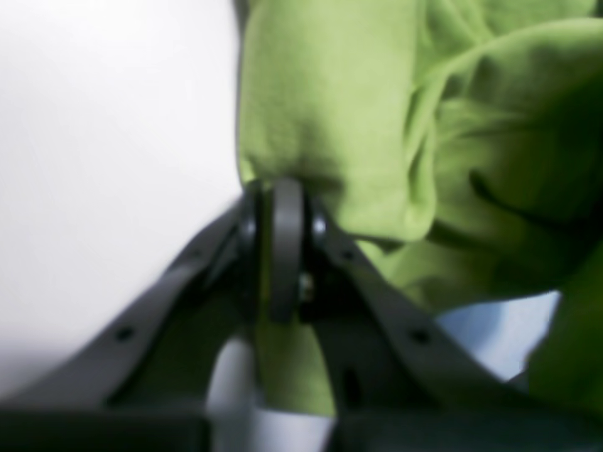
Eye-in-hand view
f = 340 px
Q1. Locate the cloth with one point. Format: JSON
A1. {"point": [336, 95]}

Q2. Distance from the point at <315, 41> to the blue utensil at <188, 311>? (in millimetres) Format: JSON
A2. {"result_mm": null}

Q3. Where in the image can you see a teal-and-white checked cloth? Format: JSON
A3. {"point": null}

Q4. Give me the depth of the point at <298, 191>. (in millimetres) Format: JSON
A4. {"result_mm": 97}

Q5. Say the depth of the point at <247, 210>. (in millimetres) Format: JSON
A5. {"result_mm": 95}

